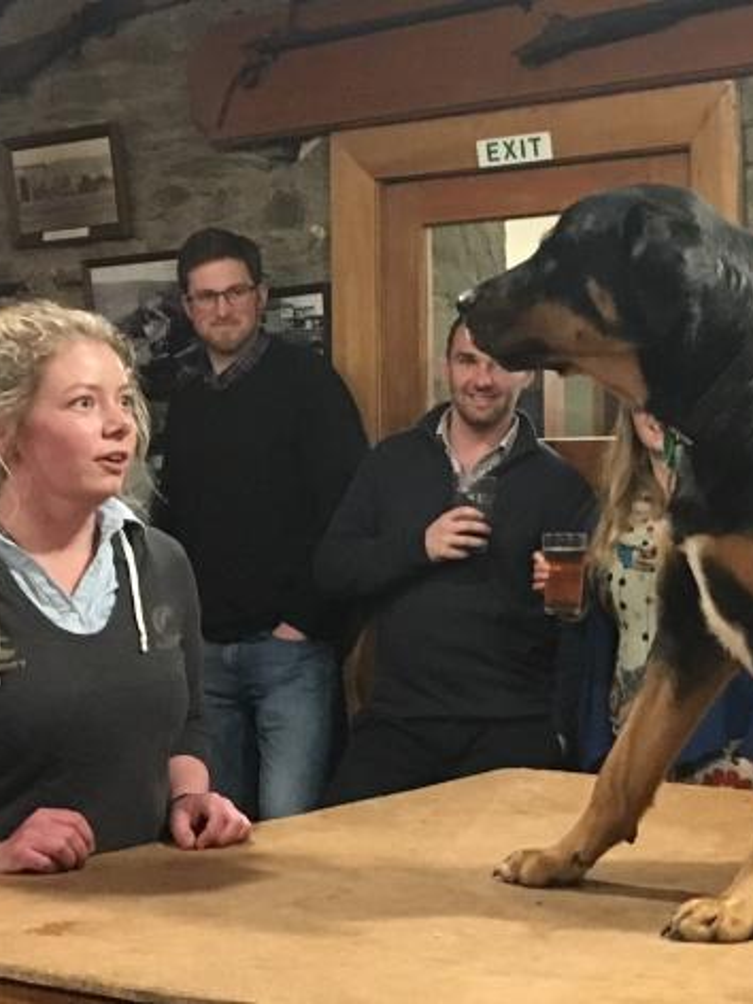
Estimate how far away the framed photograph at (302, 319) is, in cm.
490.6
